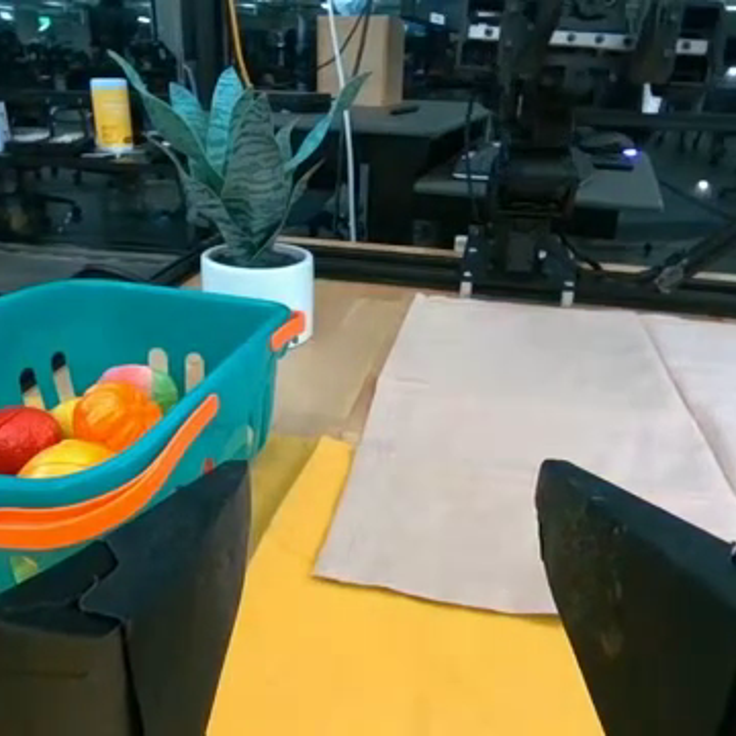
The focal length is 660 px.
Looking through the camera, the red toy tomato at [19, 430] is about 33.8 cm away.
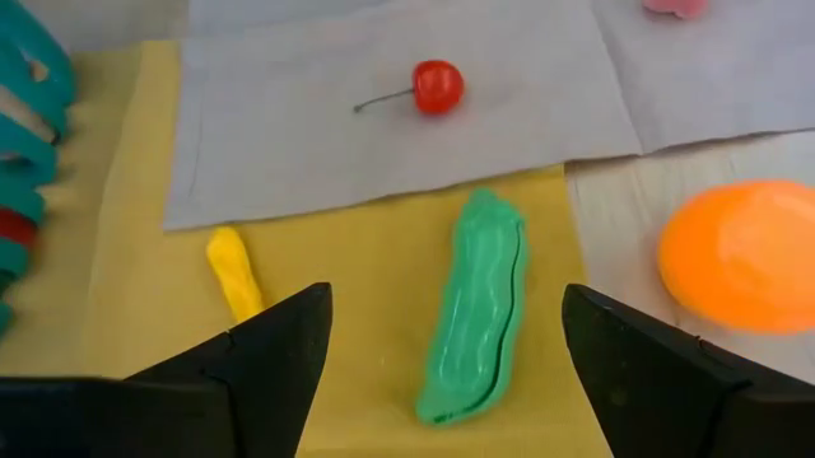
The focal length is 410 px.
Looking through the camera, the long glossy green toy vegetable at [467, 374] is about 14.2 cm away.
